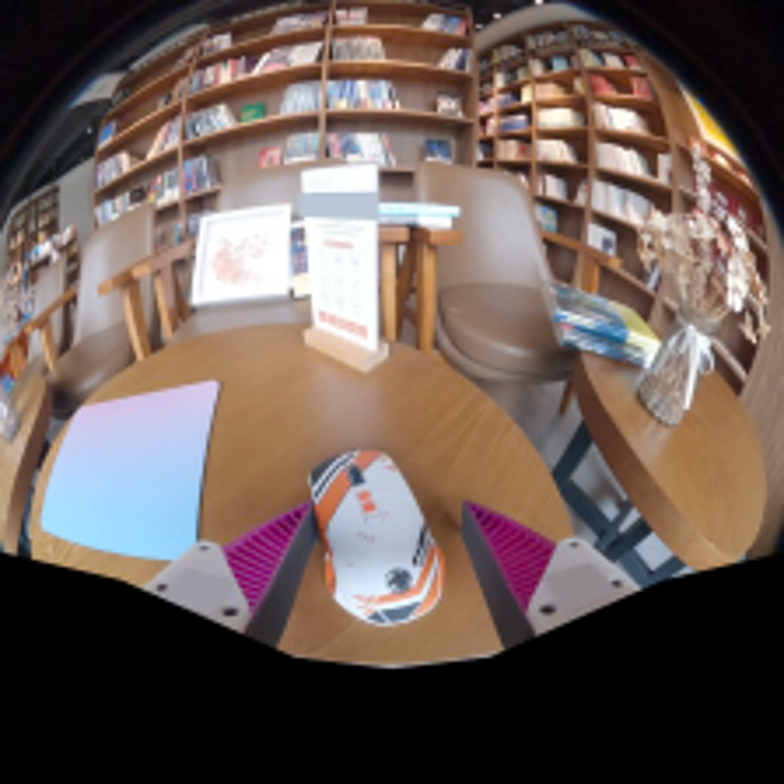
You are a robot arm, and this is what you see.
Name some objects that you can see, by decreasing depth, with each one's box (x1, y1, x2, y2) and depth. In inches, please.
- stacked book: [326, 133, 396, 168], 49.2 in
- stacked book: [182, 154, 220, 196], 44.1 in
- framed picture: [192, 203, 290, 308], 28.2 in
- brown leather chair: [168, 161, 343, 343], 27.9 in
- brown leather chair: [416, 161, 574, 382], 26.4 in
- stacked book: [378, 203, 462, 231], 21.6 in
- stacked book: [550, 284, 662, 368], 15.0 in

